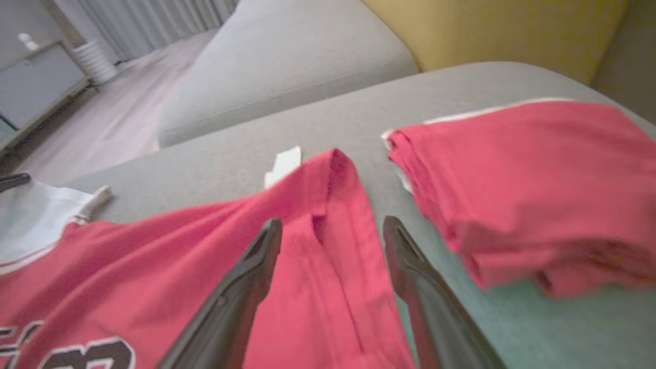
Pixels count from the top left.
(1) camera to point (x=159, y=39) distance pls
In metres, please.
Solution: 2.937 metres
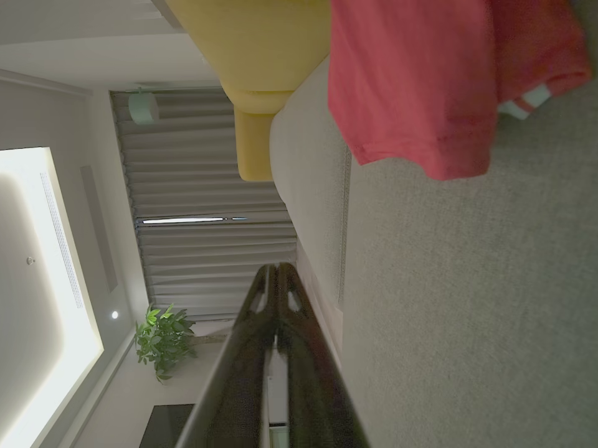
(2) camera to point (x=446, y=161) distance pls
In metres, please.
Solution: 0.126 metres
